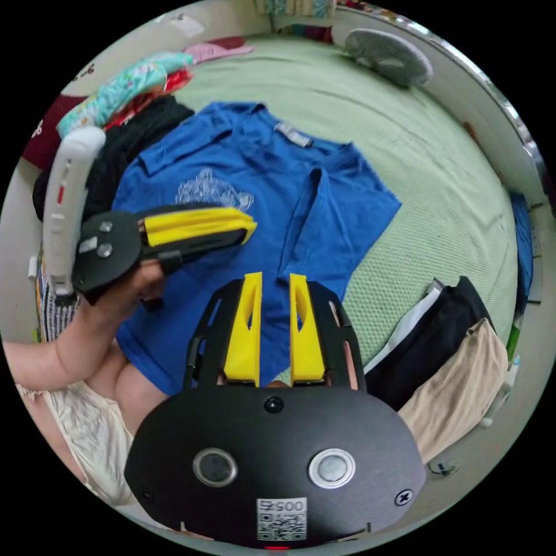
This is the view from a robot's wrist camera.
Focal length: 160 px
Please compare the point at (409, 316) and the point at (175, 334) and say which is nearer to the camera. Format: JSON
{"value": "point at (409, 316)"}
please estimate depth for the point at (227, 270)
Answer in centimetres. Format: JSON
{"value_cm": 21}
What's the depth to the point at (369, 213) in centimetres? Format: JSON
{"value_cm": 20}
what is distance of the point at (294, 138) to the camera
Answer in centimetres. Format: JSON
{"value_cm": 20}
